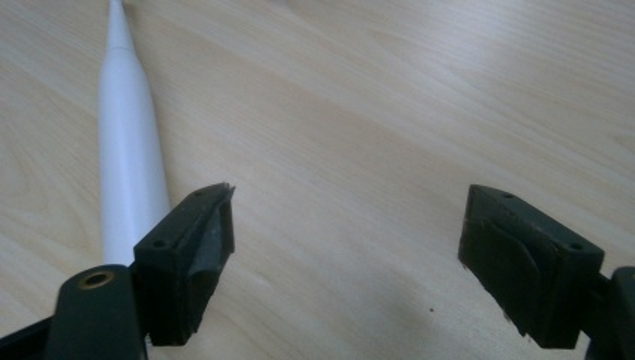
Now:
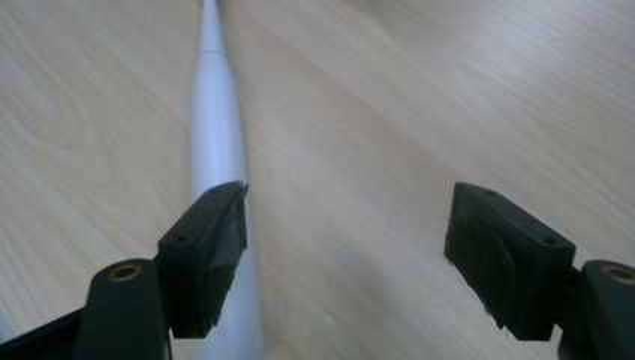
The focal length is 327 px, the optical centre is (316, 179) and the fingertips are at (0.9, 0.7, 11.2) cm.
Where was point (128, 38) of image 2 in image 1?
[37, 54]
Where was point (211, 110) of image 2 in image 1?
[119, 100]
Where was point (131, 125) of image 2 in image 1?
[43, 132]
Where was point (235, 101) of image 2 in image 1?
[147, 91]
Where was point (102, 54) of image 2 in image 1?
[11, 72]
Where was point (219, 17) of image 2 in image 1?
[128, 21]
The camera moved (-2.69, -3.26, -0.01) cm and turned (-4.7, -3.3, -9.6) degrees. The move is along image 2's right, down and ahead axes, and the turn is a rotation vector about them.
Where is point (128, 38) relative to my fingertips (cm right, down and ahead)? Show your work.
Match in image 1: (37, 54)
Lens distortion: small
With the camera's turn undone = (37, 54) rotated by (4.7, 3.3, 9.6) degrees = (84, -15)
Parallax in y = -15 - 38 = -53 px
Pixels from centre = -15 - 179 = -194 px
Depth = (focal length * move down - pixels from centre * move ahead) / parallax = (327 * (-3.26) - (-194) * (-0.01)) / (-53) = (-1066.02 - 1.94) / (-53) = -1067.96 / (-53) = 20.2 cm
Right of the camera ~ -11.8 cm
Down from the camera ~ -8.8 cm
From the fingertips = (right, down, depth) - fingertips = (-11.8, -8.8, 20.2) - (0.9, 0.7, 11.2) = (-12.7, -9.5, 9.0) cm
Between the fingers? no
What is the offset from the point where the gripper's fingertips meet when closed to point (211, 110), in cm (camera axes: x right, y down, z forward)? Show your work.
Match in image 1: (119, 100)
Lens distortion: small
With the camera's turn undone = (119, 100) rotated by (4.7, 3.3, 9.6) degrees = (157, 44)
Parallax in y = 44 - 110 = -66 px
Pixels from centre = 44 - 179 = -135 px
Depth = (focal length * move down - pixels from centre * move ahead) / parallax = (327 * (-3.26) - (-135) * (-0.01)) / (-66) = (-1066.02 - 1.35) / (-66) = -1067.37 / (-66) = 16.2 cm
Right of the camera = (x - centre x) * depth / focal length = (211 - 316) * 16.2 / 327 = -5.2 cm
Down from the camera = (y - centre y) * depth / focal length = (110 - 179) * 16.2 / 327 = -3.4 cm
From the fingertips = (right, down, depth) - fingertips = (-5.2, -3.4, 16.2) - (0.9, 0.7, 11.2) = (-6.1, -4.1, 5.0) cm
Between the fingers? no
